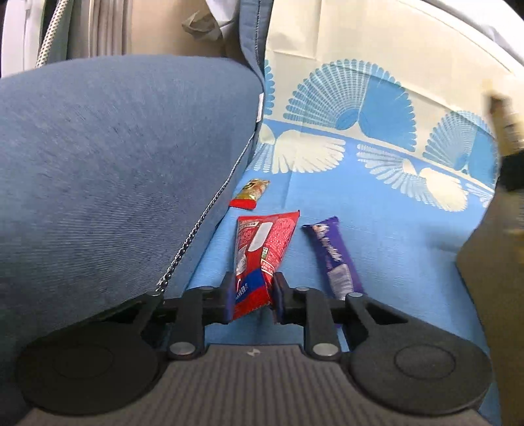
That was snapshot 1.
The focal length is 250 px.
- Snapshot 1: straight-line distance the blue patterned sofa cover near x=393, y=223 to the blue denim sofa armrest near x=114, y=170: 30.4 cm.
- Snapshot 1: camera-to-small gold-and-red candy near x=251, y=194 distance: 29.1 cm.
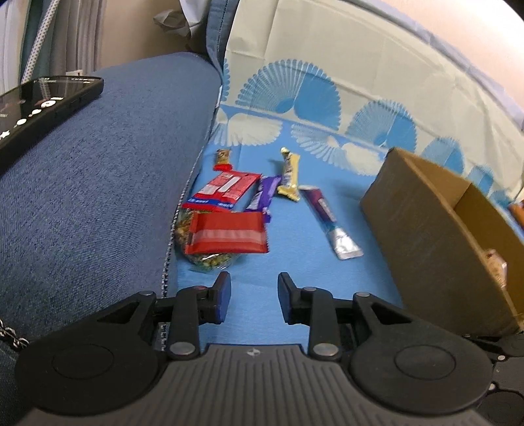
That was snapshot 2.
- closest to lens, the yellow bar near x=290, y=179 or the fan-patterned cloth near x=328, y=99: The yellow bar.
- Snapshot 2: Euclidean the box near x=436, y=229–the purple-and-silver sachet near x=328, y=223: 15.8 cm.
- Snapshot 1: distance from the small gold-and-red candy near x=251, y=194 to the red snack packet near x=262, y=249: 13.8 cm.
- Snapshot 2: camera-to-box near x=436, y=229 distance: 23.8 cm.
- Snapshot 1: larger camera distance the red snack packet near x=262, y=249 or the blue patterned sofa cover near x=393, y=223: The blue patterned sofa cover.
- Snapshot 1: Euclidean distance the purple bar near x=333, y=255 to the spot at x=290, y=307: 11.0 cm.
